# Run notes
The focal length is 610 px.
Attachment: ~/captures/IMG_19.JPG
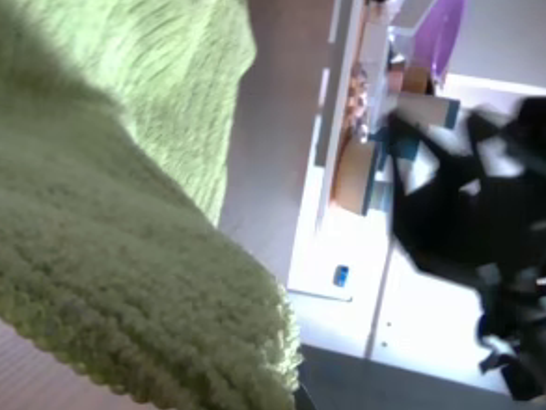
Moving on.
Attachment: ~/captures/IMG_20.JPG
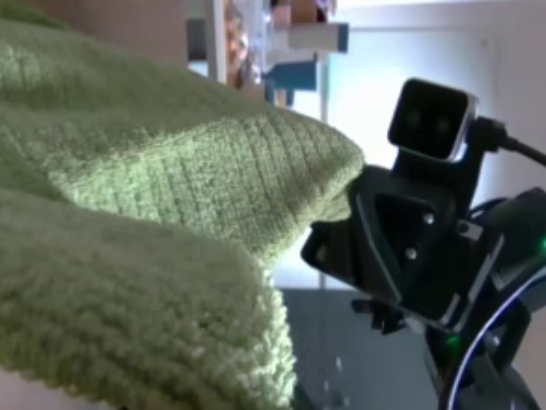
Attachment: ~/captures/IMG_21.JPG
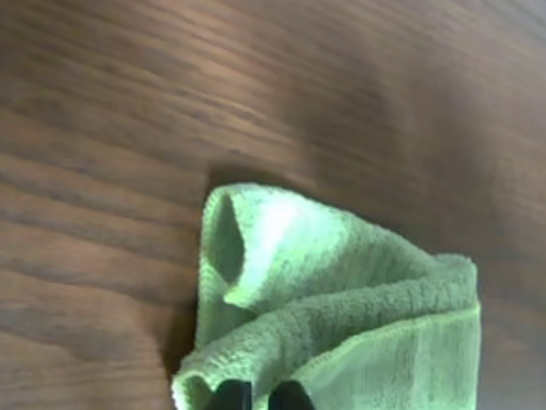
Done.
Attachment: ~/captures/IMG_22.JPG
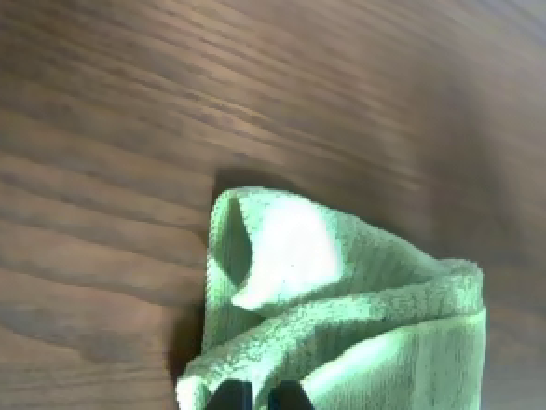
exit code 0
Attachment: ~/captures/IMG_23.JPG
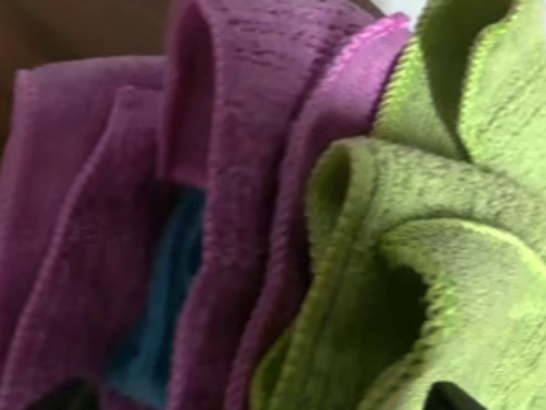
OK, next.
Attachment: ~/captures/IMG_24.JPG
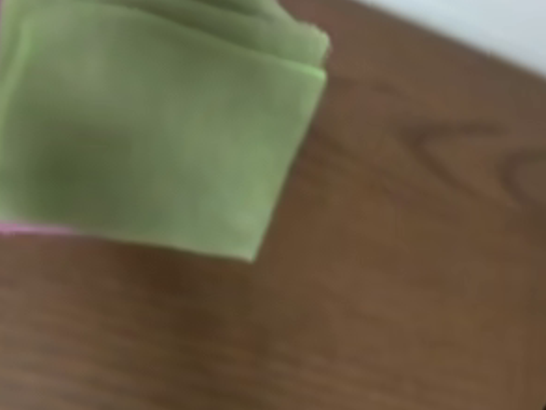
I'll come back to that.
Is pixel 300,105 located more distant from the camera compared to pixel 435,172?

no

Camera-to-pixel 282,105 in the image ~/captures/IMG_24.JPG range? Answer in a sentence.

Pixel 282,105 in the image ~/captures/IMG_24.JPG has a depth from the camera of 12.3 in.

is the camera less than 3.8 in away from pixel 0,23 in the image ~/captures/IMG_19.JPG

no

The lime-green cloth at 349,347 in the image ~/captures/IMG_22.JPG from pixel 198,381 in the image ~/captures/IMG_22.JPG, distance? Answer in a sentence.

The distance separating the lime-green cloth at 349,347 in the image ~/captures/IMG_22.JPG and pixel 198,381 in the image ~/captures/IMG_22.JPG is roughly 2.5 in.

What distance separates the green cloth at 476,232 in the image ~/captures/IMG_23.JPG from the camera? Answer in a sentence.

The depth of the green cloth at 476,232 in the image ~/captures/IMG_23.JPG is 5.0 in.

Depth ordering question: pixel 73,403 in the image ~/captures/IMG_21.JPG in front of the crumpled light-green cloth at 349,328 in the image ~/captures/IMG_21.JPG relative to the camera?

yes

